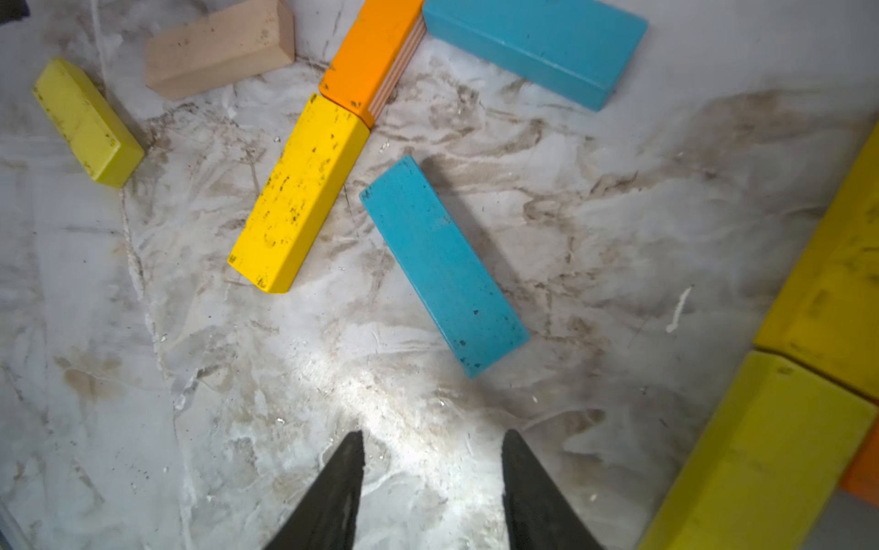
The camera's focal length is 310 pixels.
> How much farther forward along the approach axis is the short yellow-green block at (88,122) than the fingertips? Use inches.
Something like 5.5 inches.
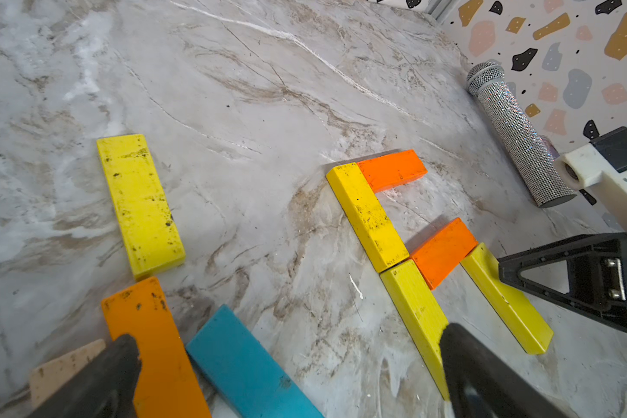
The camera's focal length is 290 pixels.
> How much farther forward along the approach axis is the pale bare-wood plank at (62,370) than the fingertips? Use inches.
Something like 0.7 inches.
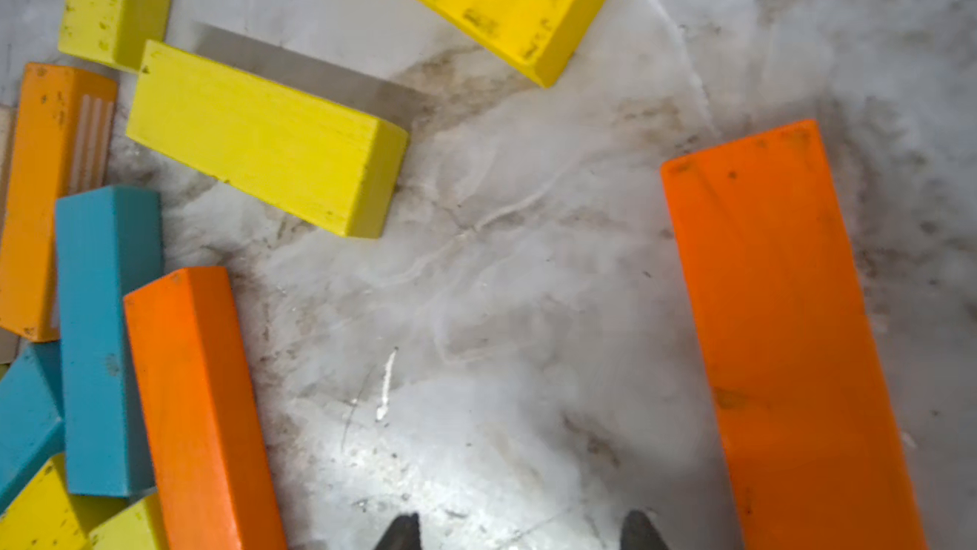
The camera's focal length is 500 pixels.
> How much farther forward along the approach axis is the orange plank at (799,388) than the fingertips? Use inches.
Something like 0.4 inches.
